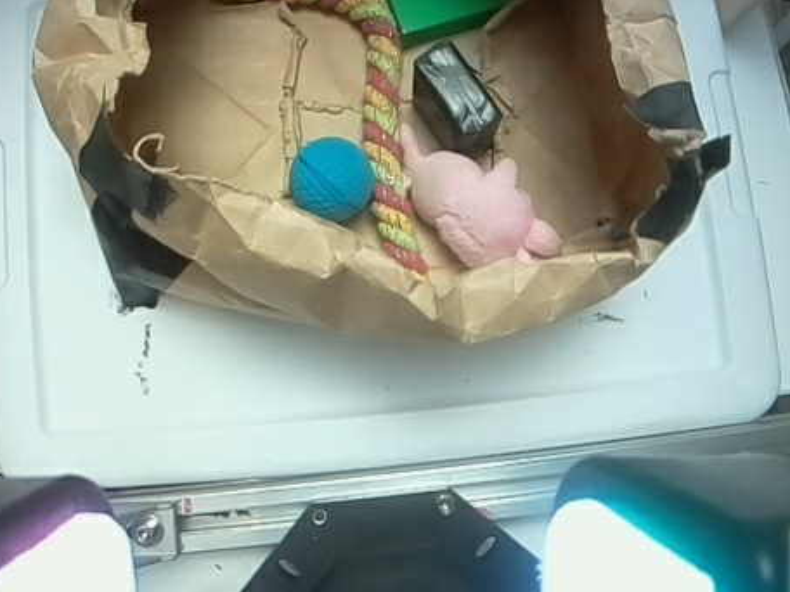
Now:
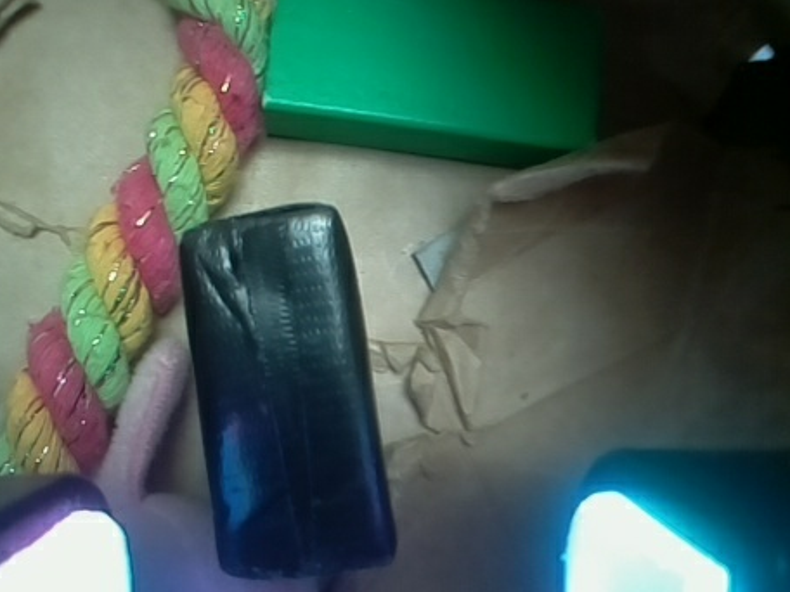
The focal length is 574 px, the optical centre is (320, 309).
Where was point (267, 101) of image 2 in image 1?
[404, 32]
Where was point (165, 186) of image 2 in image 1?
[385, 71]
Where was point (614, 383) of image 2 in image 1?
[559, 78]
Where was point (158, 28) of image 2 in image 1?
[349, 29]
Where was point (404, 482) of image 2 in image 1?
[499, 137]
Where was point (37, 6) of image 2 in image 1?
[307, 39]
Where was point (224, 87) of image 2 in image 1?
[389, 34]
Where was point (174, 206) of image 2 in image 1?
[390, 76]
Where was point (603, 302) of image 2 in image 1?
[542, 52]
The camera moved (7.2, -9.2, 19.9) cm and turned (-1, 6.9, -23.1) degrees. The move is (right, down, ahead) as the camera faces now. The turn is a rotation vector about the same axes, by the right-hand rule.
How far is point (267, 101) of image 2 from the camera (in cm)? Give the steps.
In image 1: (404, 32)
Lens distortion: small
Corrected for the turn = (404, 32) rotated by (1, -6.9, 23.1) degrees = (439, 67)
Disparity in x = 439 − 267 = 172 px
Pixels from centre = 439 − 320 = 119 px
Depth = (focal length × move right − pixels from centre × move ahead) / disparity = (574 × 7.2 − 119 × 19.9) / 172 = (4132.8 − 2368.1) / 172 = 1764.7 / 172 = 10.3 cm
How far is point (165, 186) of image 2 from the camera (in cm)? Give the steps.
In image 1: (385, 71)
Lens distortion: small
Corrected for the turn = (385, 71) rotated by (1, -6.9, 23.1) degrees = (407, 94)
Disparity in x = 407 − 165 = 242 px
Pixels from centre = 407 − 320 = 87 px
Depth = (focal length × move right − pixels from centre × move ahead) / disparity = (574 × 7.2 − 87 × 19.9) / 242 = (4132.8 − 1731.3) / 242 = 2401.5 / 242 = 9.9 cm
